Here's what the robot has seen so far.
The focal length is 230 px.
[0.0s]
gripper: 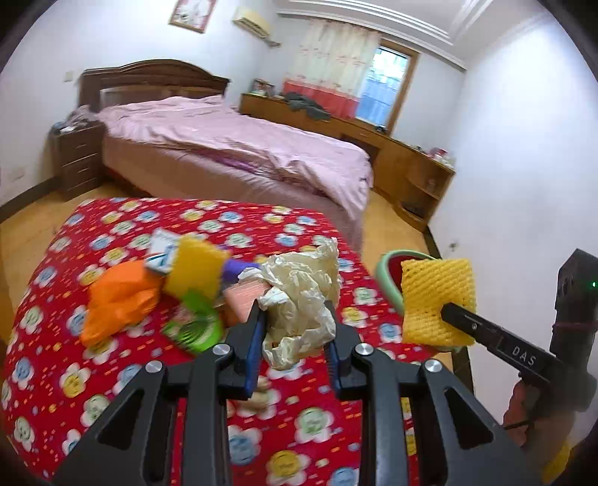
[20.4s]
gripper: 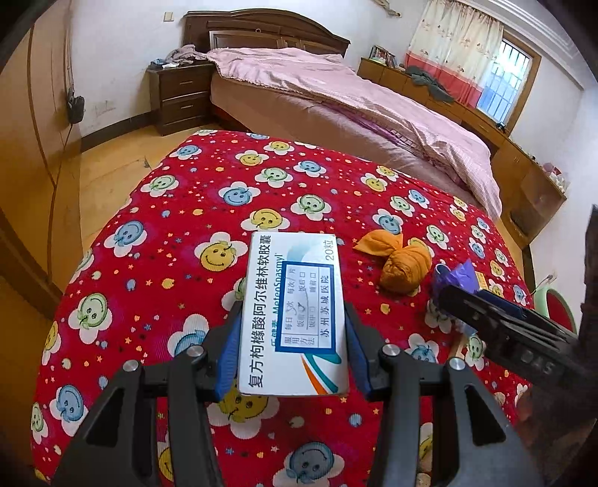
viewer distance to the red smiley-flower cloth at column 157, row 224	17.2 cm
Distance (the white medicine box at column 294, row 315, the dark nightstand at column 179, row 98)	172.4 cm
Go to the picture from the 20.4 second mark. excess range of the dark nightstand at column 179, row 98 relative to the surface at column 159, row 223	101.9 cm
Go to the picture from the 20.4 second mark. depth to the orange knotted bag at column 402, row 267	16.7 cm
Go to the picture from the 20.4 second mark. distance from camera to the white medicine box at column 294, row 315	10.5 cm
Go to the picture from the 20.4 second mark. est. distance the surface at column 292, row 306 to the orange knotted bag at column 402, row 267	10.4 cm
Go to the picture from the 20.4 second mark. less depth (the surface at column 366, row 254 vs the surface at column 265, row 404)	the surface at column 265, row 404
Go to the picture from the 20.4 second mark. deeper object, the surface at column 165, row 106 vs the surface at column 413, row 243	the surface at column 165, row 106
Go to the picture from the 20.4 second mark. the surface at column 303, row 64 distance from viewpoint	146.1 cm
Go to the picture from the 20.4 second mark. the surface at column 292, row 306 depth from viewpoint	10.7 cm
